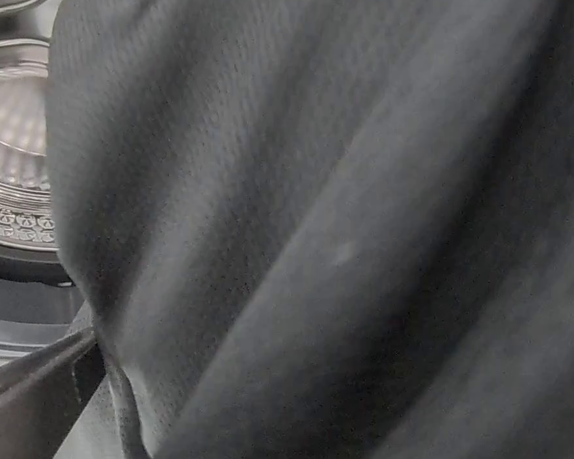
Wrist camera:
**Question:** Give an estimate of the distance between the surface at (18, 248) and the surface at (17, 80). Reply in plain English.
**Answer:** Between the surface at (18, 248) and the surface at (17, 80), the distance is 243 mm.

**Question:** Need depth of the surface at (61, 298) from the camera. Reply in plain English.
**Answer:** The estimated depth of the surface at (61, 298) from the camera is 178 mm.

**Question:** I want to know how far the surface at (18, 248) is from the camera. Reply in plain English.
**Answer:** The camera is separated from the surface at (18, 248) by 187 mm.

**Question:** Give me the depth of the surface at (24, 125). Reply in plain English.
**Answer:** The surface at (24, 125) is at a depth of 325 mm.

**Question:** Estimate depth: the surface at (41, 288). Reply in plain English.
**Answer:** The range from the camera to the surface at (41, 288) is 177 mm.

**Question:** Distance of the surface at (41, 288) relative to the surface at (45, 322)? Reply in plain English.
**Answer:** The straight-line distance between the surface at (45, 322) and the surface at (41, 288) is 30 mm.

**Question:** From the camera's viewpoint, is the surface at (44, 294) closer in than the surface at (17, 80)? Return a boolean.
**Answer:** true

